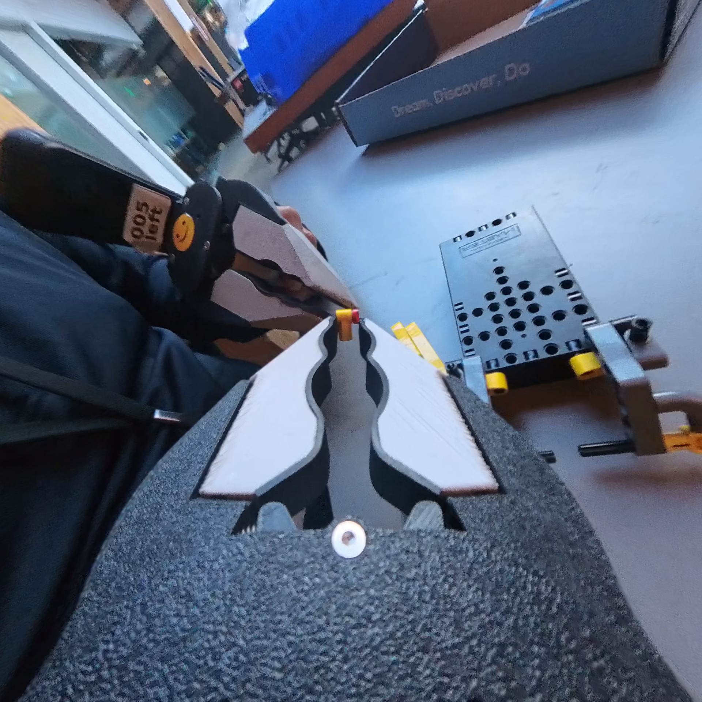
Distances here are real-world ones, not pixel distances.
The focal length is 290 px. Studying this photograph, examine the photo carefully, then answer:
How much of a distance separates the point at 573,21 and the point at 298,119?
1.704 feet

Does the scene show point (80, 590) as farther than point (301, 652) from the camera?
Yes

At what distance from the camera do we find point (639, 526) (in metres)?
0.105

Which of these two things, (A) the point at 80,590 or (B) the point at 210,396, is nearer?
(A) the point at 80,590

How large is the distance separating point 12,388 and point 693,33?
50.6cm

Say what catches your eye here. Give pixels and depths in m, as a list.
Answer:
- grey box [494, 79]: 0.265 m
- black perforated plate [520, 304]: 0.148 m

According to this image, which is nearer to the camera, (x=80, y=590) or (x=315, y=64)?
(x=80, y=590)

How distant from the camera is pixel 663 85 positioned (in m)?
0.201

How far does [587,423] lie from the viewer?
0.422ft

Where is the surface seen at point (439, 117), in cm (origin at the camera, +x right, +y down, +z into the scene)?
(9.8, -25.9, 32.6)

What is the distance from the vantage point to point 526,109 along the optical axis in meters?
0.270

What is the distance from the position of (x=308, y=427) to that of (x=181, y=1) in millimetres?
6198

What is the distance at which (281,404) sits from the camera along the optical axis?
86 mm

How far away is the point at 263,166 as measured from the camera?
156.72 inches

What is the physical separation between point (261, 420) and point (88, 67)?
6660 millimetres

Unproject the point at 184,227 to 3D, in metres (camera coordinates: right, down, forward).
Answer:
(-0.117, -0.086, 0.206)

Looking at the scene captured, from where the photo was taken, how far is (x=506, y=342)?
0.143 metres

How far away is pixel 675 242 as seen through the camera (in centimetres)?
14.7
